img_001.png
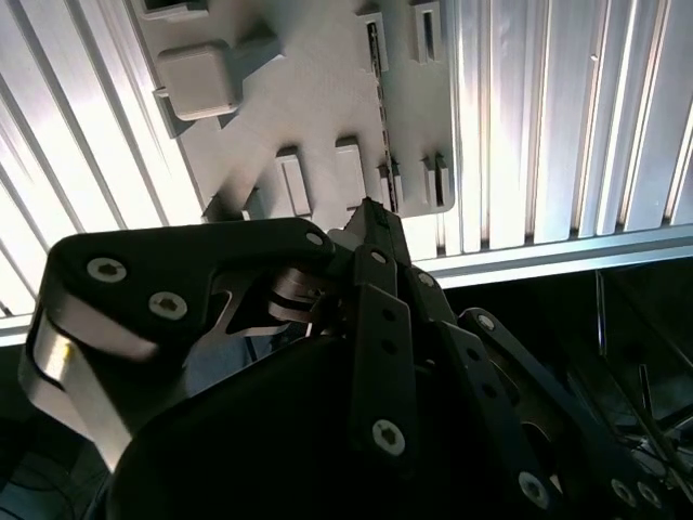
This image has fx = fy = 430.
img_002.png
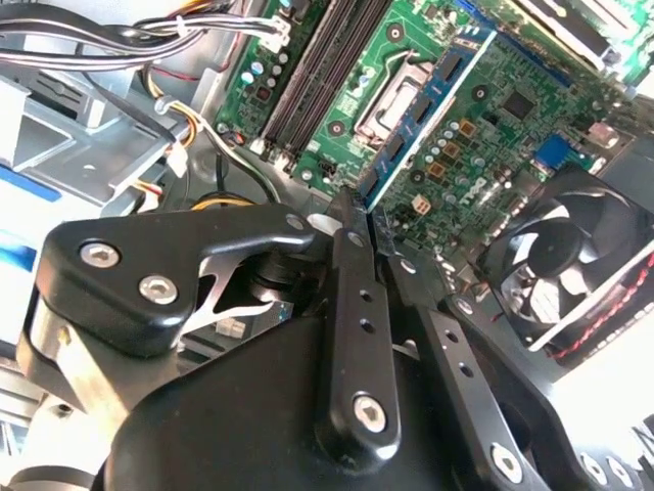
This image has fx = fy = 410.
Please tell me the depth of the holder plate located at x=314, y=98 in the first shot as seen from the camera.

The camera depth at the holder plate located at x=314, y=98 in the first shot is 12.5 inches.

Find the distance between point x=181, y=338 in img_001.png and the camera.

From the look of it, point x=181, y=338 in img_001.png is 2.8 inches from the camera.

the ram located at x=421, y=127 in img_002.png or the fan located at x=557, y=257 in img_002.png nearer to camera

Depth-wise, of the ram located at x=421, y=127 in img_002.png and the fan located at x=557, y=257 in img_002.png, the nearer is the ram.

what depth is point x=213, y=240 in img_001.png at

Seen from the camera, point x=213, y=240 in img_001.png lies at a depth of 3.8 inches.

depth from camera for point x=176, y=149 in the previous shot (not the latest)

From the look of it, point x=176, y=149 in the previous shot (not the latest) is 13.6 inches from the camera.

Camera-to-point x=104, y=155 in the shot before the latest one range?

The distance from the camera to point x=104, y=155 in the shot before the latest one is 13.7 inches.

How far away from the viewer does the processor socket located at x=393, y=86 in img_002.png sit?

The camera is separated from the processor socket located at x=393, y=86 in img_002.png by 11.1 inches.

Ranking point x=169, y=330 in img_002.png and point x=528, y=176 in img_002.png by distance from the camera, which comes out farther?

Of point x=169, y=330 in img_002.png and point x=528, y=176 in img_002.png, the one with the larger depth is point x=528, y=176 in img_002.png.

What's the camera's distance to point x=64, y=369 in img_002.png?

Relative to the camera, point x=64, y=369 in img_002.png sits at a depth of 3.0 inches.

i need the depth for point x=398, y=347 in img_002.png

In camera coordinates, point x=398, y=347 in img_002.png has a depth of 3.9 inches.

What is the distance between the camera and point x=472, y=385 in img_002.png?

Seen from the camera, point x=472, y=385 in img_002.png lies at a depth of 3.2 inches.

